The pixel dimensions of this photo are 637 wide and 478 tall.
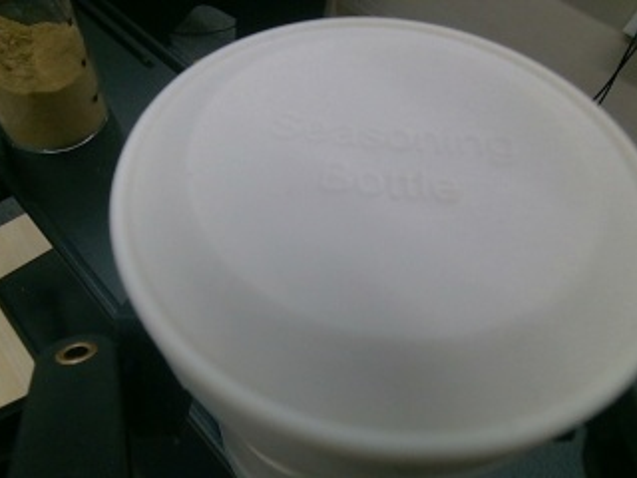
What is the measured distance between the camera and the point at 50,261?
52.6cm

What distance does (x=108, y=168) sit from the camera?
0.848 feet

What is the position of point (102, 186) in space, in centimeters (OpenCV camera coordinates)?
(-12.9, -3.1, 25.0)

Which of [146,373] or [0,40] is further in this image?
[0,40]

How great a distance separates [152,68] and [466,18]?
162.3 centimetres

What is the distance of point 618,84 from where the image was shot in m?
1.433

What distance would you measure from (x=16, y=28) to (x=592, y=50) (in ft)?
5.402

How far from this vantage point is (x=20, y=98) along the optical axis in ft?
0.765

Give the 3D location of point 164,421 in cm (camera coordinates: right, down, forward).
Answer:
(-3.0, 3.6, 8.3)

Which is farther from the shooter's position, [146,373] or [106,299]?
[106,299]

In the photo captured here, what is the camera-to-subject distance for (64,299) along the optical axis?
50.1 cm

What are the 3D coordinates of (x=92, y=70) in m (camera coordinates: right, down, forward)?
(-0.140, -0.104, 0.259)

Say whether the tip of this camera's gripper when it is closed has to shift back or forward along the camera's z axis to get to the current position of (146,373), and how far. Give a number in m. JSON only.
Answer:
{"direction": "back", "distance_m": 0.032}

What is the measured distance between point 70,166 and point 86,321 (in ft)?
0.987

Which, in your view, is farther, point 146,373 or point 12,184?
point 12,184

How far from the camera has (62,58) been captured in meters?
0.233

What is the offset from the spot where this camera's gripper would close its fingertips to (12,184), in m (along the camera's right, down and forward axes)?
(-0.183, -0.041, 0.131)

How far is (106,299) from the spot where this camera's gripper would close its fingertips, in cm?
14.6

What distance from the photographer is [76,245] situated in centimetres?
22.4

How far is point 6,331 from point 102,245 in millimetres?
369

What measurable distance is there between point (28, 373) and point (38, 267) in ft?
0.431

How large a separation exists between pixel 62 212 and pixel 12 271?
369mm

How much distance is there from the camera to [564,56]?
1475mm

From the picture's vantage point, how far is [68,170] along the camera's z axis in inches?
9.99
